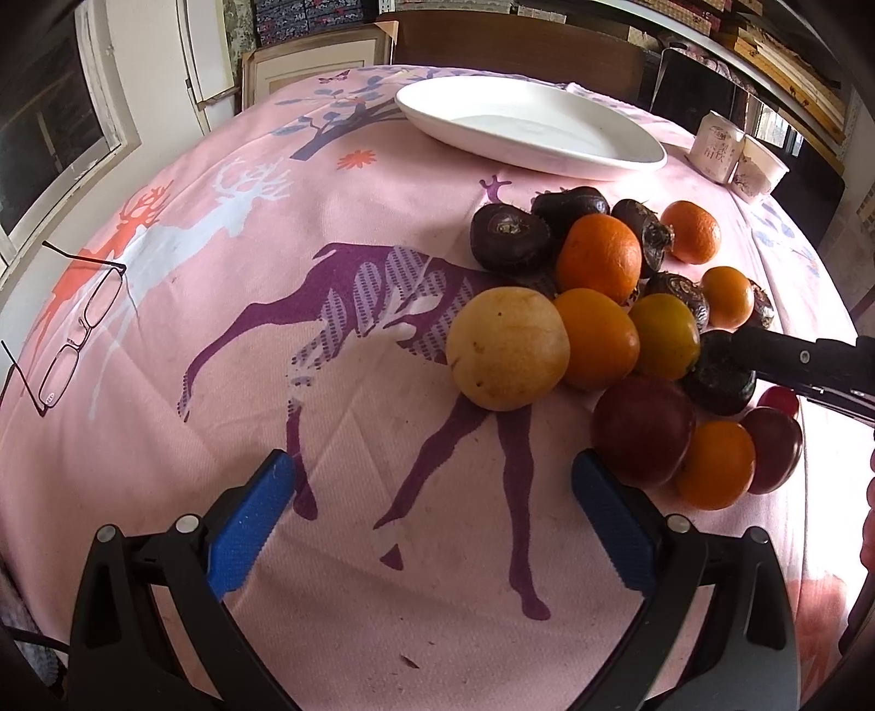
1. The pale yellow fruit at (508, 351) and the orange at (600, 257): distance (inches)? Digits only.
2.5
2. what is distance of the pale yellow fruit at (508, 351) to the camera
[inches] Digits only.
3.8
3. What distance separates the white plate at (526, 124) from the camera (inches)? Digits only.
10.9
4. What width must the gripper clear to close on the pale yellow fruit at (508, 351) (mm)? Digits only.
40
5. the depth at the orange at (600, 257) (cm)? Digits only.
12.1
